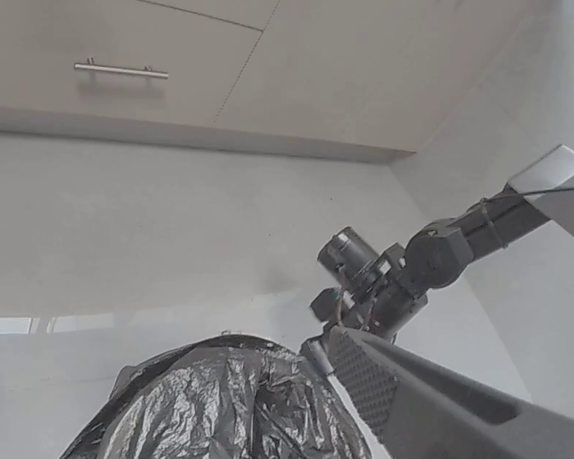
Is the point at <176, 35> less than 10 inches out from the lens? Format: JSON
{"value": false}
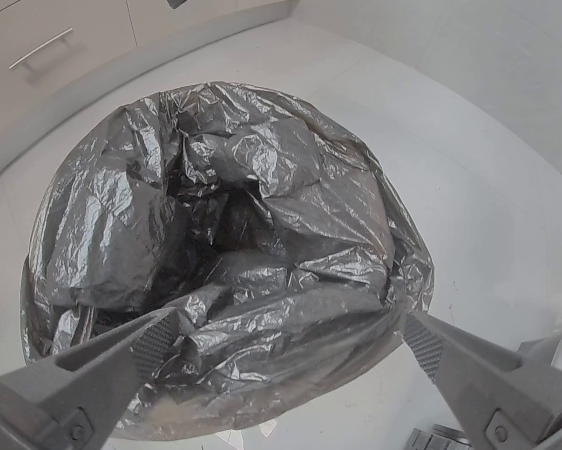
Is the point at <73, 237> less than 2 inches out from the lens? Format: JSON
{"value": false}
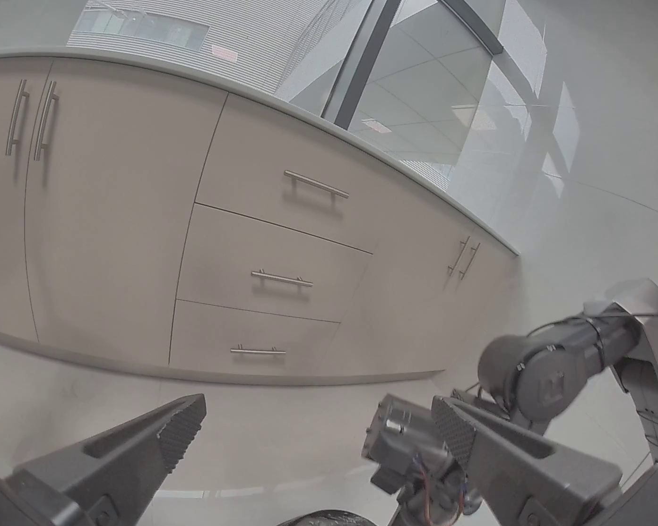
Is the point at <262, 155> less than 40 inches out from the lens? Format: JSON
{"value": true}
